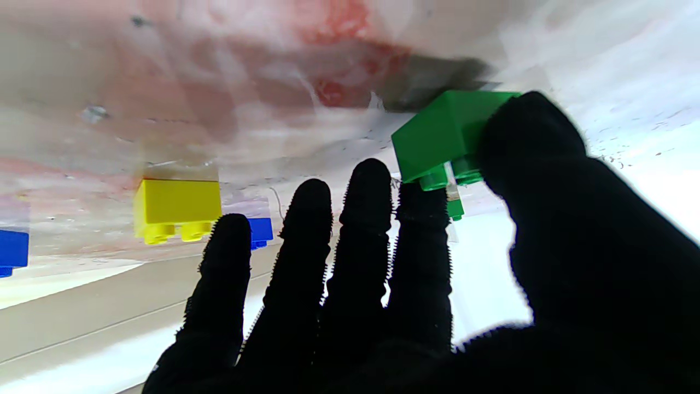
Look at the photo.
Prompt: If I'm looking through this camera, how far away is the spot at pixel x=237, y=190 (millimeters)?
Response: Depth: 165mm.

Prompt: I need to know which is nearer the camera, the spot at pixel x=260, y=278 or the spot at pixel x=109, y=171.
Response: The spot at pixel x=109, y=171 is in front.

Prompt: How far is the spot at pixel x=423, y=22 located from the spot at pixel x=15, y=126 (millimeters)?
Response: 106mm

